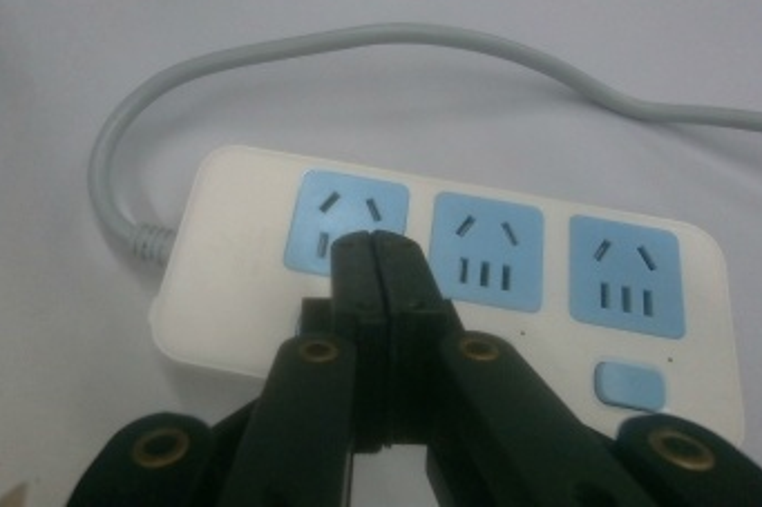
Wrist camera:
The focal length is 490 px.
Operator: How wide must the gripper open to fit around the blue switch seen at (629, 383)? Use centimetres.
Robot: roughly 1.1 cm
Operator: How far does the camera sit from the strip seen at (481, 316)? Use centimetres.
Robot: 14.1 cm from the camera.
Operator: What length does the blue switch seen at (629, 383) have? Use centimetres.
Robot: Best guess, 2.0 cm.
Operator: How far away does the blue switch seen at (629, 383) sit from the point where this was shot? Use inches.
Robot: The camera is 5.3 in from the blue switch seen at (629, 383).
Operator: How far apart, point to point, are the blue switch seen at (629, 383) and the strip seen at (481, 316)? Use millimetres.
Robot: About 43 mm.
